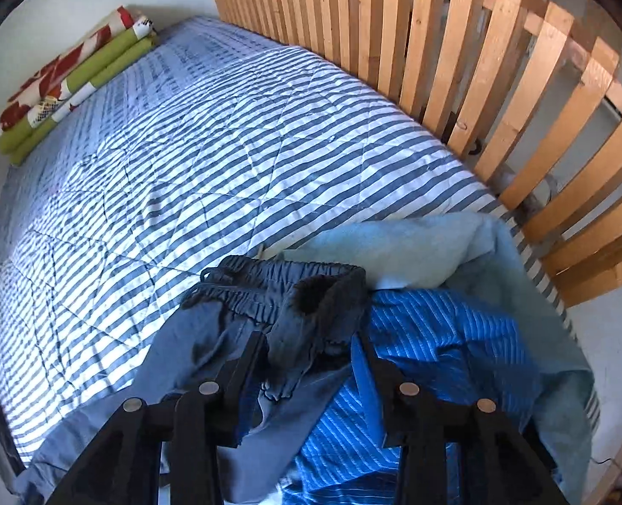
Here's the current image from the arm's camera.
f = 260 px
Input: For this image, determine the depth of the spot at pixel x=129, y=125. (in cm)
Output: That's 43.0 centimetres.
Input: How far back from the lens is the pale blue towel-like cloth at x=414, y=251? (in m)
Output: 0.200 metres.
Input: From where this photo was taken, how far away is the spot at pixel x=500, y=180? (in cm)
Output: Its depth is about 28.7 centimetres.
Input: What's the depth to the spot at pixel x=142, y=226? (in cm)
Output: Depth: 30.7 centimetres.
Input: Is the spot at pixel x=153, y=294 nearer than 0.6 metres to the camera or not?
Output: yes
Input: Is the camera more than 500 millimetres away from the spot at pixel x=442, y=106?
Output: no
